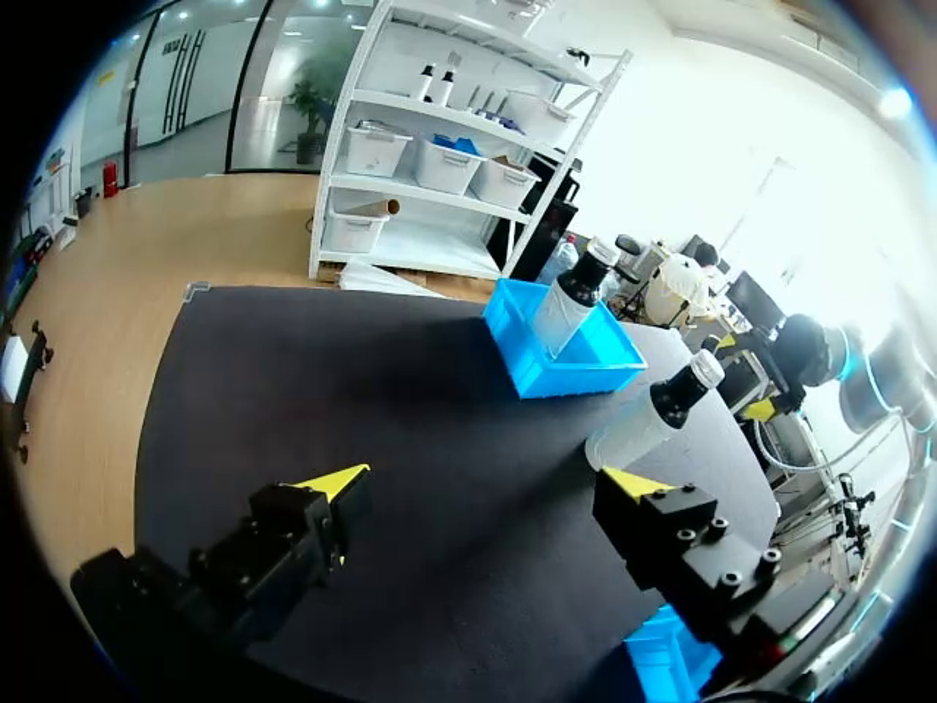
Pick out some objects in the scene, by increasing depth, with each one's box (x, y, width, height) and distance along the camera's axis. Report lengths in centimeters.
small white bottle: [584, 350, 141, 122]; 30.2 cm
clear bottle with black cap: [531, 239, 88, 118]; 36.6 cm
blue plastic bin: [483, 278, 164, 120]; 53.1 cm
white metal shelf: [351, 89, 213, 72]; 104.7 cm
white plastic storage bin: [347, 127, 66, 50]; 106.8 cm
white plastic storage bin: [504, 91, 71, 54]; 111.9 cm
white plastic storage bin: [414, 139, 72, 56]; 119.3 cm
white metal shelf: [331, 161, 199, 63]; 119.9 cm
cardboard tube: [341, 199, 59, 18]; 124.7 cm
white plastic storage bin: [324, 208, 65, 45]; 130.1 cm
white plastic storage bin: [471, 160, 69, 49]; 132.3 cm
white metal shelf: [321, 218, 180, 62]; 162.8 cm

